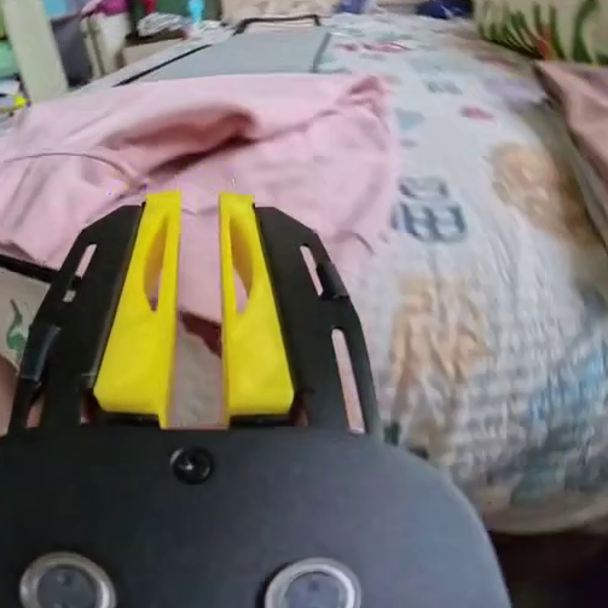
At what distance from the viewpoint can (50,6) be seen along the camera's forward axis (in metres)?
1.952

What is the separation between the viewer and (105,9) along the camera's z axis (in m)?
1.920

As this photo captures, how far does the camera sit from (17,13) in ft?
5.254

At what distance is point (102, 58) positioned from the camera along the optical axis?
2292 millimetres

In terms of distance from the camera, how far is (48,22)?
1995mm

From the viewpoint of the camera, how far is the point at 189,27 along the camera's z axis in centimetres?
192.3

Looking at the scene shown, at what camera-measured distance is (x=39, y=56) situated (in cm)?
208.1

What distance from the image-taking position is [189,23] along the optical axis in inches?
78.35

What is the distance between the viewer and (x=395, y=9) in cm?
218.1
